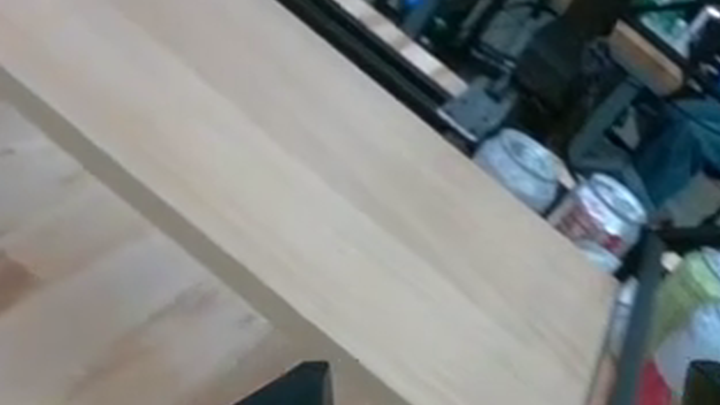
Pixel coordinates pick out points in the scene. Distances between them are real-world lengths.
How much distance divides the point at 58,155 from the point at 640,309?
344mm

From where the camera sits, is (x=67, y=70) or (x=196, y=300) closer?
(x=67, y=70)

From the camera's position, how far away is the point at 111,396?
35.4 cm

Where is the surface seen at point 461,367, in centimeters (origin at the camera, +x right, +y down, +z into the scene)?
(3.7, 6.0, 26.4)

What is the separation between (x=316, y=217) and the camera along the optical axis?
0.934 ft

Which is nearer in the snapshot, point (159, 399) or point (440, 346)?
point (440, 346)

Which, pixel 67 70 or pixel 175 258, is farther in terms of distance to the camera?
pixel 175 258

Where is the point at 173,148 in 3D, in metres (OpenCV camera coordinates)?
(-0.064, -0.018, 0.270)

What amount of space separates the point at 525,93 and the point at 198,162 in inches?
16.50

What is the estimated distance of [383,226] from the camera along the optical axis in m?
0.306

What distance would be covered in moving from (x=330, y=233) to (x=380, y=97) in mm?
138

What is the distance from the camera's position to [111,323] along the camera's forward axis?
1.271ft

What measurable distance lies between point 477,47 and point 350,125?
1223 millimetres

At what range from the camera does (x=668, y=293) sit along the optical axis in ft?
1.778

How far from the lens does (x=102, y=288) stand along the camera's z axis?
0.402m

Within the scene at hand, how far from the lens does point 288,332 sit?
244mm

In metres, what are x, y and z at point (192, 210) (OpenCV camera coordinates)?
(-0.054, 0.003, 0.249)

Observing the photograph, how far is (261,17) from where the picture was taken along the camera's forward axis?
1.293 ft

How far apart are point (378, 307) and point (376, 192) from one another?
7.3 cm

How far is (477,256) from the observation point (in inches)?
12.93

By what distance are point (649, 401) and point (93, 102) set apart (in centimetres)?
43.4
